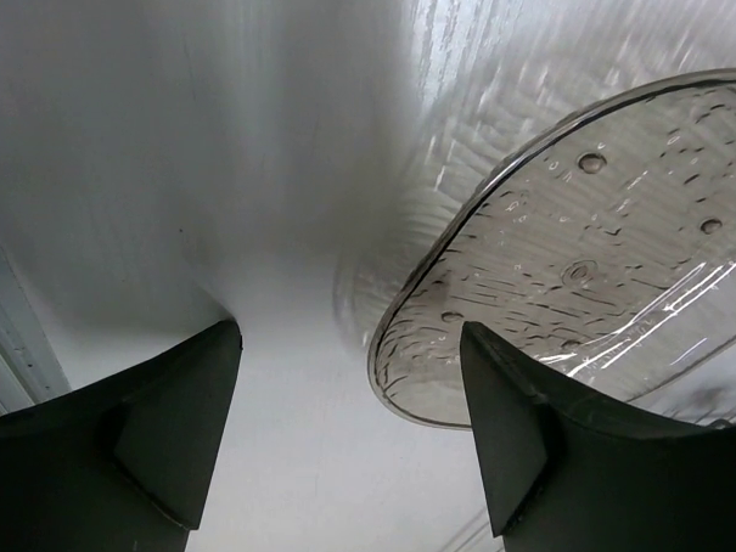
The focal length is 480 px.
the spot at 274,372/the spot at 72,365 closer to camera: the spot at 72,365
straight-line distance the spot at 274,372 to the spot at 522,258: 4 inches
the spot at 318,236 or the spot at 522,258 farther away: the spot at 522,258
Distance (the spot at 318,236, the spot at 636,400): 8 inches
